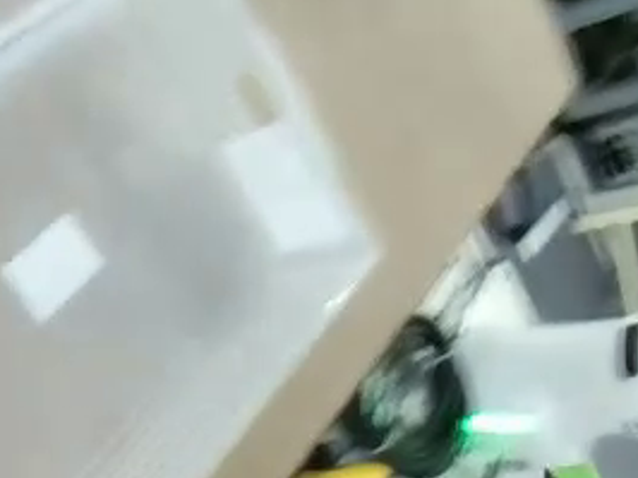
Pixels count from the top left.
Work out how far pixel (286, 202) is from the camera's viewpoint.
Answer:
51.5 cm
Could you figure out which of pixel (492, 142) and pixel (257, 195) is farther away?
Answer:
pixel (492, 142)
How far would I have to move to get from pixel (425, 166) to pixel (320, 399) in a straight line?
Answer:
21.5 cm
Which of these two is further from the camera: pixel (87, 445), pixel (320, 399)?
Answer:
pixel (320, 399)
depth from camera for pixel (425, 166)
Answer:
67.8 cm
